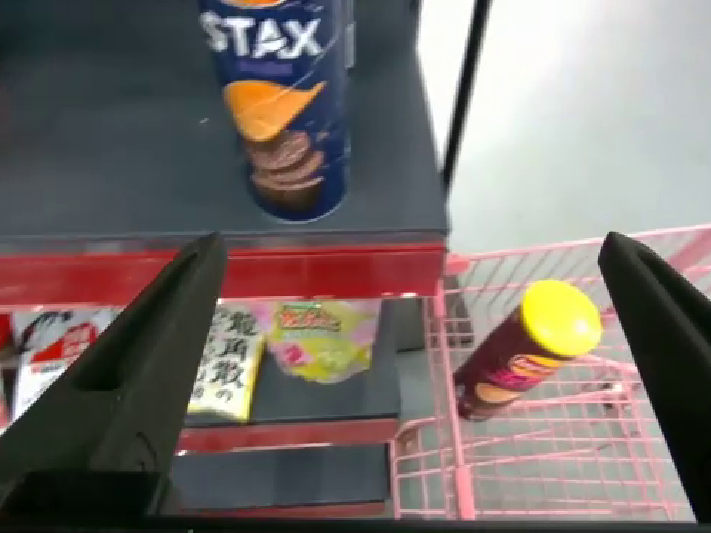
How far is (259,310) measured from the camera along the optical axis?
0.585 metres

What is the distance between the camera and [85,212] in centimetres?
30.7

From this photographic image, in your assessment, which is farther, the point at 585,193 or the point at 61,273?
the point at 585,193

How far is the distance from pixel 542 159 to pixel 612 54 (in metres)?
0.759

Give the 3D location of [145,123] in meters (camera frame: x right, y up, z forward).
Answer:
(-0.152, 0.104, 0.357)

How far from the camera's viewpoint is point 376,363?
685 mm

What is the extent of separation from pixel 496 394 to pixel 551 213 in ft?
4.015

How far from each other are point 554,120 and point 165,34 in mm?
1673

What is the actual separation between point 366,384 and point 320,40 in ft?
1.766

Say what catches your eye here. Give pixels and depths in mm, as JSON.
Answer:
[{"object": "maroon can", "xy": [522, 353], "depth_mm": 411}]

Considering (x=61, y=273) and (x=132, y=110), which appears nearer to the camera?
(x=61, y=273)

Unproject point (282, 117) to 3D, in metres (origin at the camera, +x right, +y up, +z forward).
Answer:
(-0.034, 0.070, 0.229)

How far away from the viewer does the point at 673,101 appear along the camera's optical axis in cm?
185.2

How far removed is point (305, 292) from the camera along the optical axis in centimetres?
31.1

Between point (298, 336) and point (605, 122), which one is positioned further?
point (605, 122)

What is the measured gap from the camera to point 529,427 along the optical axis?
1.110 metres

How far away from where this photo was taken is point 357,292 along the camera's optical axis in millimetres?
313

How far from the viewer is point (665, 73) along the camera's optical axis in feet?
6.384
